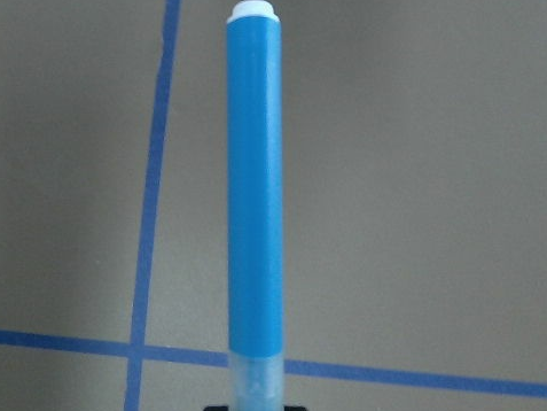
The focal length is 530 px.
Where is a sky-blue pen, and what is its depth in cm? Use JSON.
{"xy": [252, 24], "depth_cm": 13.4}
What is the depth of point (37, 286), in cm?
37.0
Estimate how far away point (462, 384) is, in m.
0.36
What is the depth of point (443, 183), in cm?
35.5
